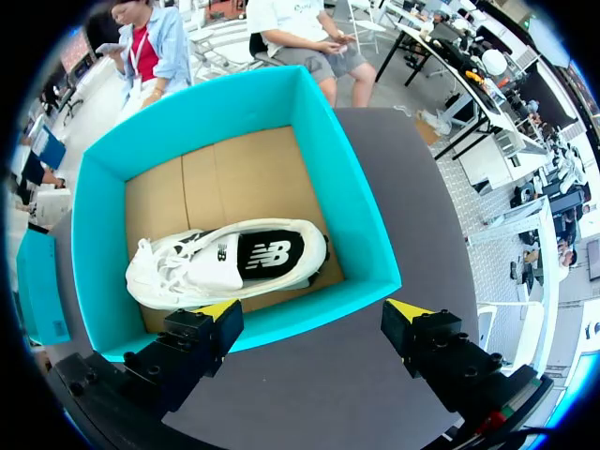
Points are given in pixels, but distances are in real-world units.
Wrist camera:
Input: how far apart the point at 300,244 and the point at 195,291
Output: 0.135 m
Input: How far away from the viewer does the point at 366,379 sit?
Output: 0.267 m
Input: What's the camera's distance to the point at 300,244?
Output: 0.242 m
Input: Find the distance between the point at 296,325 and the point at 229,99.
Output: 0.288 m
Input: Tell me which of the point at 296,325 and the point at 195,291 sits nearer to the lens.
Output: The point at 296,325
